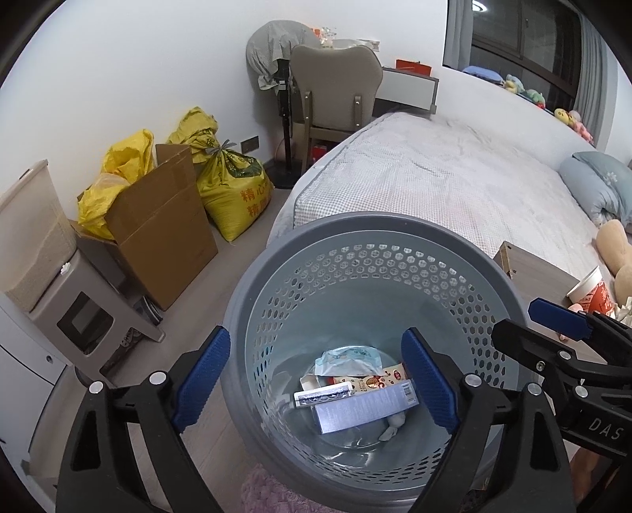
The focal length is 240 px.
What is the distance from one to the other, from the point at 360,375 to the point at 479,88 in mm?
1828

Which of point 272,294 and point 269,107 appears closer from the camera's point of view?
point 272,294

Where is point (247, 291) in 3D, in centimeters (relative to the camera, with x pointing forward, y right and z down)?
(17.7, -5.2, 2.0)

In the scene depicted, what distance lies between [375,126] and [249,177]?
63.3cm

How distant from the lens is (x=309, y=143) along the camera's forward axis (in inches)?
50.05

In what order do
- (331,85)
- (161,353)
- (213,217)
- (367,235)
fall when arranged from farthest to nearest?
(213,217)
(331,85)
(161,353)
(367,235)

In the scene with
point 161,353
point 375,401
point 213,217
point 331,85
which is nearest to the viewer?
point 375,401

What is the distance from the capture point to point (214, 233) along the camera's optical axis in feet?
3.918

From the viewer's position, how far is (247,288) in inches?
7.04

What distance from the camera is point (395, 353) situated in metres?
0.380

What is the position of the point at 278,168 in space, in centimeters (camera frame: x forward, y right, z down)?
(160.9, -26.9, -68.1)

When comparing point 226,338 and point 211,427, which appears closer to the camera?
point 226,338

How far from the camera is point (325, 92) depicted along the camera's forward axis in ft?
3.256

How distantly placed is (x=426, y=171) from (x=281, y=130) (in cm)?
124.8

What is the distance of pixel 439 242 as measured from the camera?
237mm

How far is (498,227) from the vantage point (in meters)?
0.451

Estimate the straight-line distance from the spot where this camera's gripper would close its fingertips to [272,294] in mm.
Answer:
97

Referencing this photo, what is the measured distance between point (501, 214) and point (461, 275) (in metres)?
0.441

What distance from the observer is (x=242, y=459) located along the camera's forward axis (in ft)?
1.798

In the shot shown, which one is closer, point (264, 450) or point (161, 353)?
point (264, 450)

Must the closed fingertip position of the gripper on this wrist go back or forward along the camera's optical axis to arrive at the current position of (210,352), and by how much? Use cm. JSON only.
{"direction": "back", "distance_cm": 4.1}

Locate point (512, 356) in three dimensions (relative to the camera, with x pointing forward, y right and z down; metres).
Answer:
(0.091, 0.105, 0.049)

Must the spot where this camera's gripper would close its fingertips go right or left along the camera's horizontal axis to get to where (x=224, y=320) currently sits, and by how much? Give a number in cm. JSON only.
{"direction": "left", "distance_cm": 6.4}

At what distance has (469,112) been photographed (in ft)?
3.838

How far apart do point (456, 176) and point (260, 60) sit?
1.175 meters

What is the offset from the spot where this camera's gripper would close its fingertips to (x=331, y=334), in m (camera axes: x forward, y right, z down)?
(0.223, 0.024, 0.070)

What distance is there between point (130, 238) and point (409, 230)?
0.779 meters
